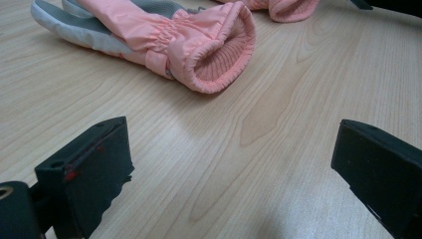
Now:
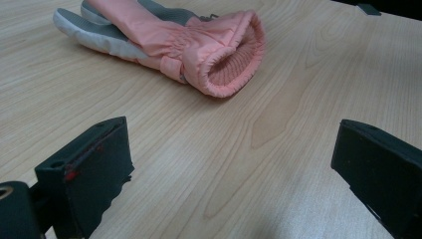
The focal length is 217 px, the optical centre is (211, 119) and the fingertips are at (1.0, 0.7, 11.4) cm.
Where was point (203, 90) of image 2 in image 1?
[190, 85]
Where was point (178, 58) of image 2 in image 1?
[164, 52]
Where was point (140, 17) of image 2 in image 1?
[124, 9]
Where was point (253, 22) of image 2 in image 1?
[242, 14]
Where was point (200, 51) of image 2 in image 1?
[186, 44]
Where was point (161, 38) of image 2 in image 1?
[145, 31]
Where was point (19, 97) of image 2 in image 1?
out of view
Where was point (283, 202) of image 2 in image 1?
[272, 202]
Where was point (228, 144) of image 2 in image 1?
[216, 142]
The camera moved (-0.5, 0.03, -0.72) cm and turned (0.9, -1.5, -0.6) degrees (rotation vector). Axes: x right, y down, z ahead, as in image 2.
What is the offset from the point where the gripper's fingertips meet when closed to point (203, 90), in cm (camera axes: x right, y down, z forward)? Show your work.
Match in image 1: (190, 85)
Lens distortion: small
With the camera's turn undone = (190, 85) rotated by (-0.9, 1.5, 0.6) degrees = (196, 88)
Disparity in x = 196 - 203 = -7 px, too small to triangulate
Depth by eye ≈ 17.0 cm
Right of the camera = (x - centre x) × depth / focal length = (203 - 211) × 17.0 / 217 = -0.6 cm
Down from the camera = (y - centre y) × depth / focal length = (90 - 119) × 17.0 / 217 = -2.3 cm
Offset = (right, down, depth) - fingertips = (-0.6, -2.3, 17.0) - (1.0, 0.7, 11.4) = (-1.6, -3.0, 5.6) cm
Is that point where the fingertips would close? no
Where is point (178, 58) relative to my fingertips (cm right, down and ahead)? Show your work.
Match in image 1: (164, 52)
Lens distortion: small
With the camera's turn undone = (164, 52) rotated by (-0.9, 1.5, 0.6) degrees = (171, 56)
Disparity in x = 171 - 178 = -7 px, too small to triangulate
Depth by eye ≈ 18.0 cm
Right of the camera = (x - centre x) × depth / focal length = (178 - 211) × 18.0 / 217 = -2.7 cm
Down from the camera = (y - centre y) × depth / focal length = (58 - 119) × 18.0 / 217 = -5.1 cm
Offset = (right, down, depth) - fingertips = (-2.7, -5.1, 18.0) - (1.0, 0.7, 11.4) = (-3.7, -5.8, 6.6) cm
Is that point where the fingertips would close? no
